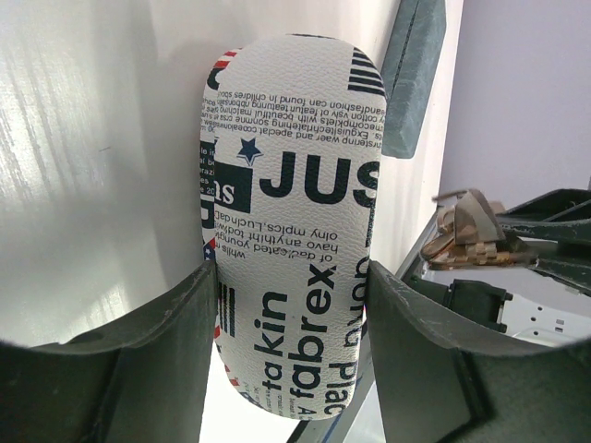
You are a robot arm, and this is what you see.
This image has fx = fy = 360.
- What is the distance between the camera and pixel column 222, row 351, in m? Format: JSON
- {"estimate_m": 0.158}
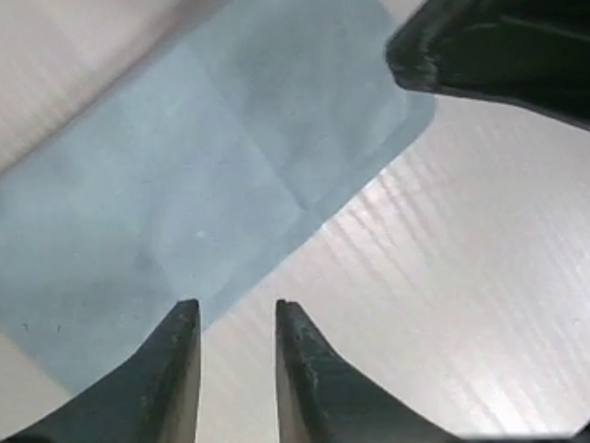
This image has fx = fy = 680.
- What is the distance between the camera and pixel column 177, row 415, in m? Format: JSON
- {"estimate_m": 0.097}
